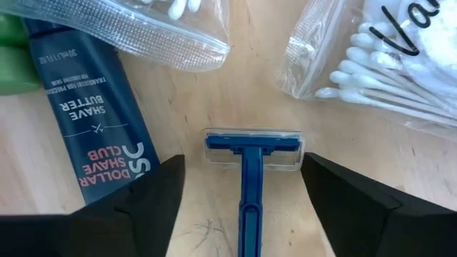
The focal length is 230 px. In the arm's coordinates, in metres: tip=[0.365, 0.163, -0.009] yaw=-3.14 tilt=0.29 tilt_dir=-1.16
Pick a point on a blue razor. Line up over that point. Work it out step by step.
Blue razor: at (249, 178)
Spot straight below the gripper: (250, 167)
Error right in the image ~ 0.000 m
Error up in the image ~ -0.001 m
Image right, in the arm's axes = (cos(yaw), sin(yaw)) = (cos(-3.14), sin(-3.14)) = (-1.000, -0.002)
Image up, in the arm's axes = (-sin(yaw), cos(yaw)) = (0.002, -1.000)
Move = error right * image right + error up * image up = 0.000 * (-1.000, -0.002) + (-0.001) * (0.002, -1.000) = (0.000, 0.001) m
New position = tip + move = (0.365, 0.163) + (0.000, 0.001) = (0.365, 0.164) m
Length of the move = sqrt(0.000**2 + 0.001**2) = 0.001 m
Lined up before the move (within 0.02 m)? 0.001 < 0.02, so yes
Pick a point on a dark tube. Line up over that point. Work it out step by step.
Dark tube: at (100, 135)
Spot straight below the gripper: (250, 167)
Error right in the image ~ -0.065 m
Error up in the image ~ 0.015 m
Image right, in the arm's axes = (cos(yaw), sin(yaw)) = (cos(-3.14), sin(-3.14)) = (-1.000, -0.002)
Image up, in the arm's axes = (-sin(yaw), cos(yaw)) = (0.002, -1.000)
Move = error right * image right + error up * image up = -0.065 * (-1.000, -0.002) + 0.015 * (0.002, -1.000) = (0.065, -0.015) m
New position = tip + move = (0.365, 0.163) + (0.065, -0.015) = (0.430, 0.148) m
Length of the move = sqrt(0.065**2 + (-0.015)**2) = 0.067 m
Lined up before the move (within 0.02 m)? 0.067 >= 0.02, so no
